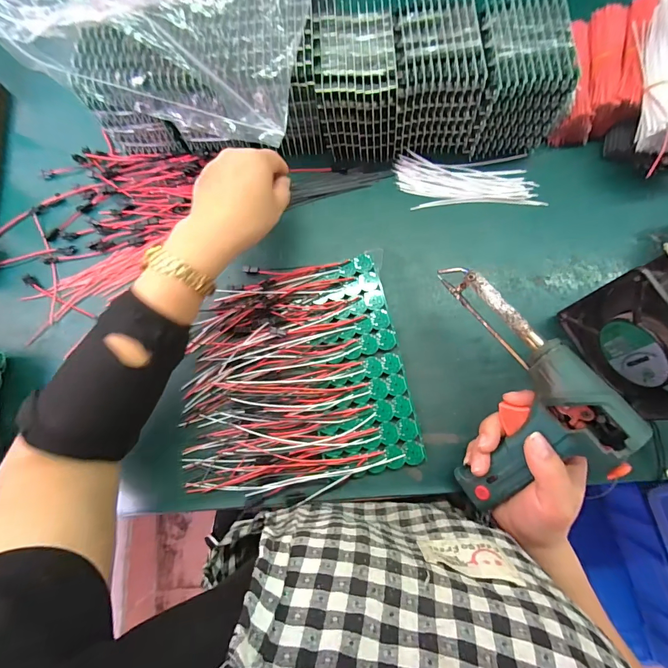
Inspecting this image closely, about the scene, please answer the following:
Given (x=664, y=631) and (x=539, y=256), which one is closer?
(x=539, y=256)

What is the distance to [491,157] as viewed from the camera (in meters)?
0.43

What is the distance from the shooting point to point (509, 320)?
0.954ft

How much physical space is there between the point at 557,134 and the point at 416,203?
0.599ft

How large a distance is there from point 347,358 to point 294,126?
0.27m

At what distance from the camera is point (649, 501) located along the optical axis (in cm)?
60.7

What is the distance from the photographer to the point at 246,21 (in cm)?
30.6

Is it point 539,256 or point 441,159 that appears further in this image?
point 441,159

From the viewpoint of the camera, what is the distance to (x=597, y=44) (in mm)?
424

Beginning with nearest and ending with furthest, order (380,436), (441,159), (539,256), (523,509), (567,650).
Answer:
1. (567,650)
2. (523,509)
3. (380,436)
4. (539,256)
5. (441,159)

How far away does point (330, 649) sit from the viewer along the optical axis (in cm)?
16.1

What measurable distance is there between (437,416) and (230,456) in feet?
0.68

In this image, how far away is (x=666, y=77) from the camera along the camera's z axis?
0.37 m

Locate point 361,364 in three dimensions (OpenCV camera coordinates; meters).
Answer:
(0.028, 0.031, 0.369)

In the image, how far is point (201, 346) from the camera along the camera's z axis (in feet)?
1.28

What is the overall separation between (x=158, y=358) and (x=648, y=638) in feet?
3.33

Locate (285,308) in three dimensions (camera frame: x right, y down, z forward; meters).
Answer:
(-0.051, -0.027, 0.386)

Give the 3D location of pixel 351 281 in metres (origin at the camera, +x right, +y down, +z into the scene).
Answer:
(0.019, -0.057, 0.393)

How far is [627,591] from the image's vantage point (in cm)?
73.3

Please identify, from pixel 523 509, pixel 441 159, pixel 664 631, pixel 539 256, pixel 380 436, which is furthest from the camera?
pixel 664 631

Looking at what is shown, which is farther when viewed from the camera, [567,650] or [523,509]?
[523,509]

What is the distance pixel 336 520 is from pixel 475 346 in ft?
0.73

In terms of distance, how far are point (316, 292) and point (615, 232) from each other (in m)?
0.34
